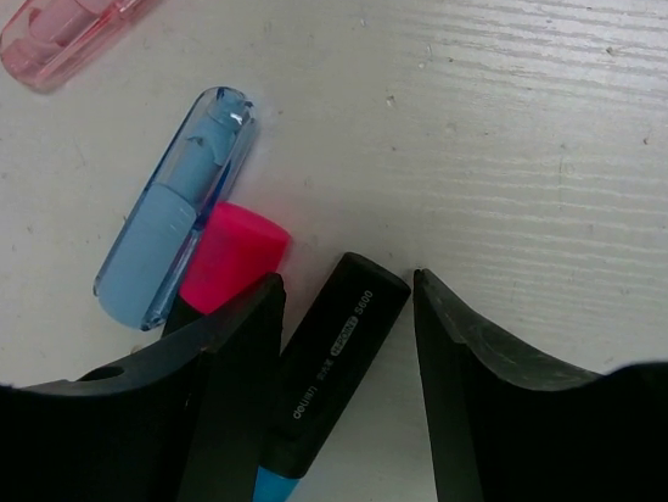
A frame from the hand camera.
How far should the jaws open to grab the blue cap at column 141, row 271? Roughly is fine. Reply in plain English.
Answer: About 21 mm.
I'd like to know the distance between the blue cap at column 141, row 271 and the pink cap at column 242, row 246. Roughly is fine. Reply in plain English.
Answer: Close to 37 mm.
how long is the thing, the blue cap at column 141, row 271
Roughly is fine. Reply in plain English.
Answer: I'd say 85 mm.
